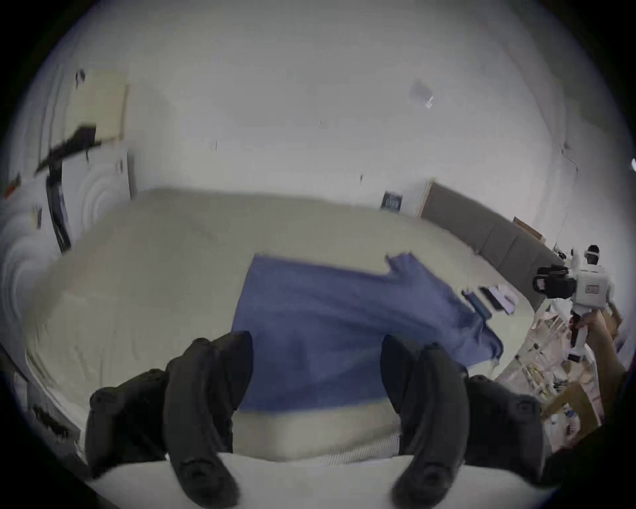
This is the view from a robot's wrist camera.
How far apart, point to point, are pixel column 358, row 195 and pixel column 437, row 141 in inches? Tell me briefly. Best guess: 33.5 inches.
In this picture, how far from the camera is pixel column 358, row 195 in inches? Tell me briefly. Approximately 50.0 inches.
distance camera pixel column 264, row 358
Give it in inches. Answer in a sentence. It's roughly 10.8 inches from the lens.
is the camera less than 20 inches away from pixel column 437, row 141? no
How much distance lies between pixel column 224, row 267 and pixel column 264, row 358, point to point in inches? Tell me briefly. 10.2 inches or so.
